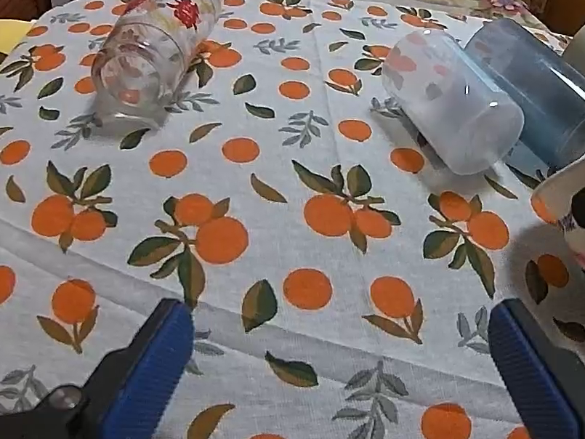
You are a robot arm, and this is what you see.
If a wiper moved rightward across the whole photo, which would it pass later, the frosted plastic cup located at (466, 118) or the blue tumbler located at (567, 110)?
1: the frosted plastic cup 2: the blue tumbler
2: the blue tumbler
Which side should I shove the frosted plastic cup located at (466, 118) from, right or left, so it slides out of the frame across the more distant side edge?
1: right 2: left
1: right
